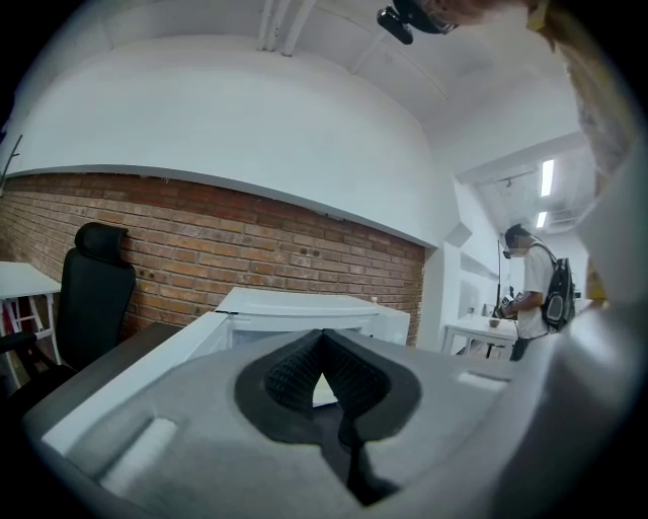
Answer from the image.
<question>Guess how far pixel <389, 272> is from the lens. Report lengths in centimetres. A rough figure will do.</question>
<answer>106</answer>
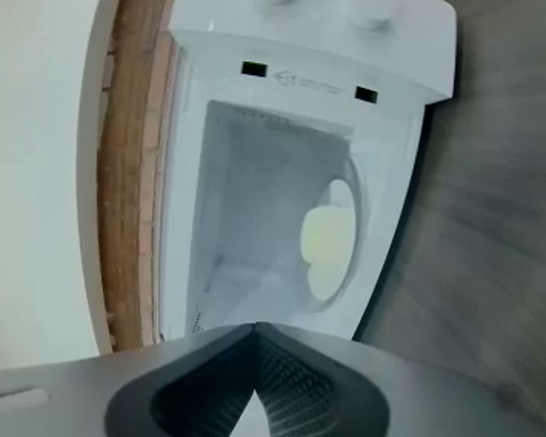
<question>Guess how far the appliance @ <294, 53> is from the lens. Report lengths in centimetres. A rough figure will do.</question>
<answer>16</answer>
